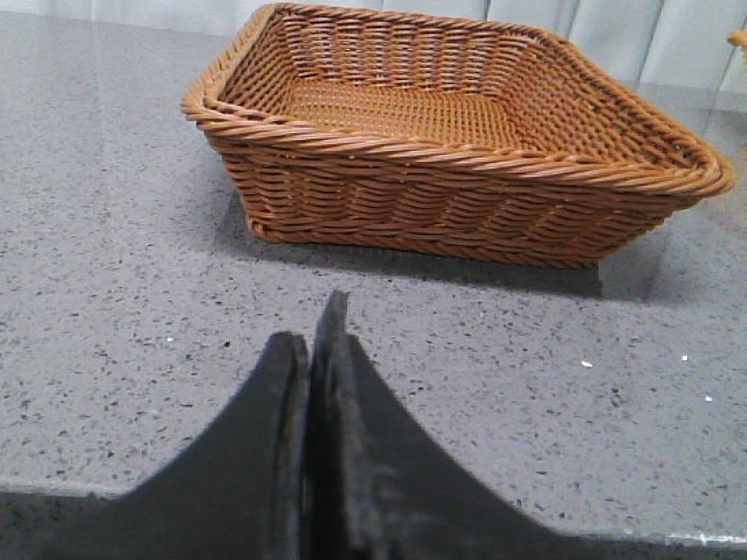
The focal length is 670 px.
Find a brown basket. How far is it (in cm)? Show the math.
Pixel: (455, 158)
Endpoints: (184, 113), (726, 161)
Size in the image = √((726 − 184)² + (161 − 113)²) = 544 px
Physical size ≈ 23.0 cm
Depth = focal length × physical size ÷ size in the image = 670 × 23.0 ÷ 544 = 28.3 cm
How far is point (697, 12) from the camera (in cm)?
72.7
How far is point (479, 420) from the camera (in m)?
0.221
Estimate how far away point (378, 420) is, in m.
0.080
